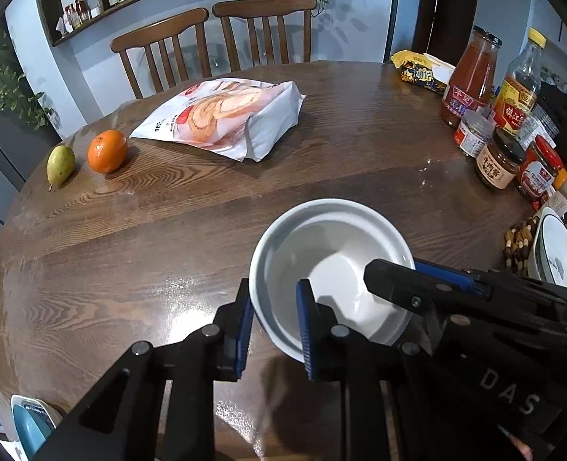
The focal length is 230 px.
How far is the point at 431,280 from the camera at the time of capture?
82 mm

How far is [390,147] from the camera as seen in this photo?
0.251 meters

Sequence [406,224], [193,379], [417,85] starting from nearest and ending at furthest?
[193,379], [406,224], [417,85]

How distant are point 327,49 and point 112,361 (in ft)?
4.866

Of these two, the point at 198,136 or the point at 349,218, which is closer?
the point at 349,218

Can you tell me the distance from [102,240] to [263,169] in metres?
0.196

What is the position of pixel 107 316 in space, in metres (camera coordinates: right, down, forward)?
(-0.162, 0.081, 0.159)

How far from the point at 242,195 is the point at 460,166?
0.927 feet

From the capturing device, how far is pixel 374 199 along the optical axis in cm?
21.3

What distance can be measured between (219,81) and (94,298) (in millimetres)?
330

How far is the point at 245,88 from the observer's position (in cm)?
23.1

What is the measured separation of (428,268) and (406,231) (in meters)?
0.094

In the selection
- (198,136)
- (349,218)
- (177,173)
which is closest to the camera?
(349,218)

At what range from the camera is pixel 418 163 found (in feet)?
0.781

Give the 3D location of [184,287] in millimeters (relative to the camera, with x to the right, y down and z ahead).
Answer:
(-81, 47, 176)

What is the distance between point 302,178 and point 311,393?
0.626 feet

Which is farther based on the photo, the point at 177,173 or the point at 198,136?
the point at 177,173

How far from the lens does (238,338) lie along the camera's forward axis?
7.7cm

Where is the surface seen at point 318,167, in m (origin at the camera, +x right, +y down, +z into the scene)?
(0.036, -0.065, 0.235)

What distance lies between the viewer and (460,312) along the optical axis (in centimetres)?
5.6

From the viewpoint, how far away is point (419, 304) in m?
0.079

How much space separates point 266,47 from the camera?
80.9cm

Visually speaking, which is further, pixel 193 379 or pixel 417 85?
pixel 417 85
